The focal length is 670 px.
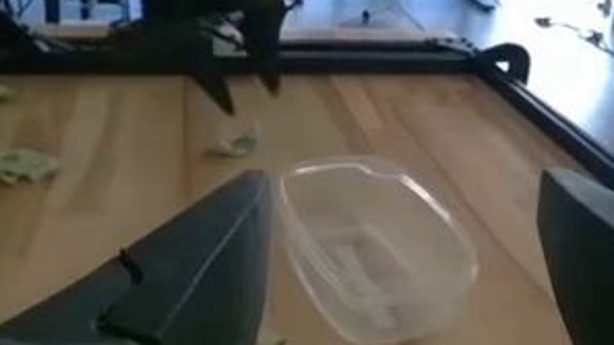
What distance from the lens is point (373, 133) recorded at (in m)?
0.635

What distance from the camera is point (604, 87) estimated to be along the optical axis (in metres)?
3.309

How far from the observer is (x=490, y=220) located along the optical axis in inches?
20.06

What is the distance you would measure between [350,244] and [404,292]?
64mm

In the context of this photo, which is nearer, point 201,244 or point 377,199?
point 201,244

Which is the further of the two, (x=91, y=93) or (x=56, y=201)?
(x=91, y=93)

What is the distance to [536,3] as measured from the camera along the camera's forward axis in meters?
4.479

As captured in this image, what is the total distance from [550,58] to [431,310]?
3590 millimetres

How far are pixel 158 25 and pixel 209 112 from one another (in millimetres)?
164

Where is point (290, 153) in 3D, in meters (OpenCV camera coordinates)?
(-0.013, -0.017, 0.589)

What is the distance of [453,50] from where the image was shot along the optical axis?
83.1 cm

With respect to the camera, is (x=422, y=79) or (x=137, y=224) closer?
(x=137, y=224)

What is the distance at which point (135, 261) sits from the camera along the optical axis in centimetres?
7.5

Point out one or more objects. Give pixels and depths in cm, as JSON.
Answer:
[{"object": "tub", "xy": [373, 246], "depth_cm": 47.0}]

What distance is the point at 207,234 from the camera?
0.081 m

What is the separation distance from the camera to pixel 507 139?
2.111 feet

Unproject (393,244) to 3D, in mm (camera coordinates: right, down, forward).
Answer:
(61, 49, 473)

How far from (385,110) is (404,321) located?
337 mm
